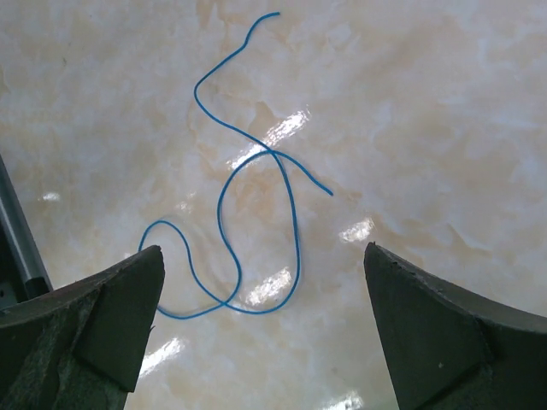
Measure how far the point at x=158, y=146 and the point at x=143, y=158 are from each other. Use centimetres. Around 1.7 cm.
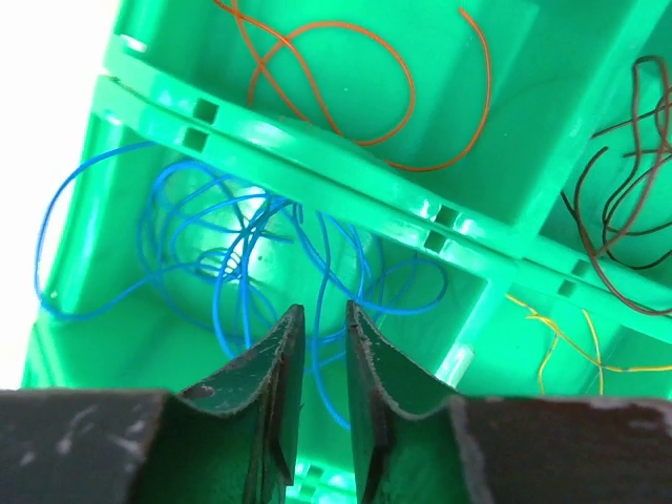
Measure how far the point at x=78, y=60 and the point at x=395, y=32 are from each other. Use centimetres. Around 15.2 cm.
